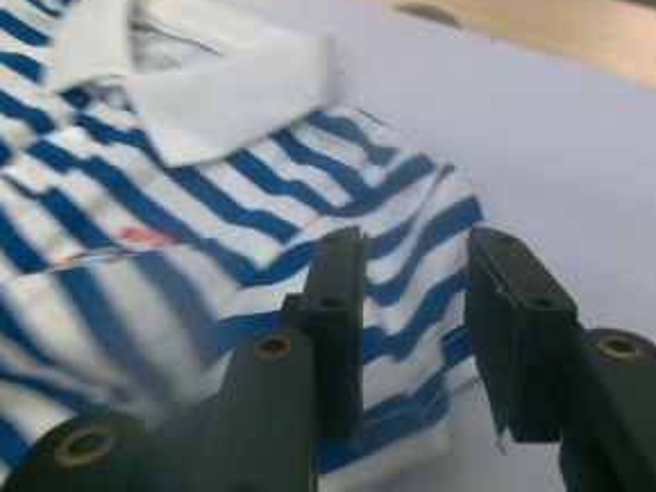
Operator: Quick one: depth of the spot at pixel (632,91), in centimetres? Say it as you would aloud.
Robot: Twenty centimetres.
Operator: Estimate the depth separation of the spot at pixel (76,26) relative to the spot at pixel (244,150). Answer in centimetres. Say it as you would aloud.
Robot: Five centimetres.
Operator: distance from camera to the spot at pixel (257,209), in centimetres? Say it as you would aloud.
Robot: Eighteen centimetres.
Operator: If I'm looking through this camera, how far away is the spot at pixel (39,413), in centimetres? Say it as you would aloud.
Robot: Fourteen centimetres.
